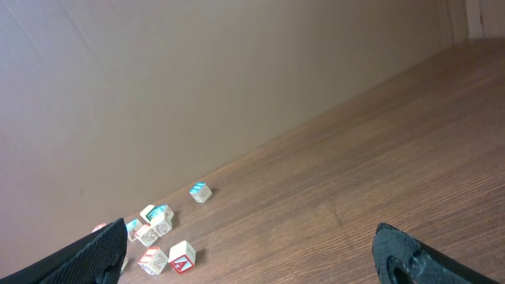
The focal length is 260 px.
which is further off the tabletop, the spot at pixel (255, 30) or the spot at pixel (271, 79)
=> Of the spot at pixel (255, 30) and the spot at pixel (271, 79), the spot at pixel (255, 30) is higher.
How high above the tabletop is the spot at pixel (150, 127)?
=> Measured up from the tabletop, the spot at pixel (150, 127) is at 0.171 m.
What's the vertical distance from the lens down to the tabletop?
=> The lens's height over the tabletop is 0.254 m.
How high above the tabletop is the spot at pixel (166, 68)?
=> Measured up from the tabletop, the spot at pixel (166, 68) is at 0.266 m.
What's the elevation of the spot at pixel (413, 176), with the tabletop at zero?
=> The spot at pixel (413, 176) is 0.000 m above the tabletop.
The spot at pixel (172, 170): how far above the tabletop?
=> Measured up from the tabletop, the spot at pixel (172, 170) is at 0.050 m.
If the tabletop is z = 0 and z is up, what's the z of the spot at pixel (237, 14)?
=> Measured up from the tabletop, the spot at pixel (237, 14) is at 0.287 m.
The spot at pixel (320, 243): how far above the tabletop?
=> Measured up from the tabletop, the spot at pixel (320, 243) is at 0.000 m.
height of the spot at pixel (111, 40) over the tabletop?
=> Relative to the tabletop, the height of the spot at pixel (111, 40) is 0.366 m.
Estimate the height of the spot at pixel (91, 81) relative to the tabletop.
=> Measured up from the tabletop, the spot at pixel (91, 81) is at 0.319 m.
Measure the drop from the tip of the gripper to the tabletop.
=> The tool tip's height over the tabletop is 0.192 m.
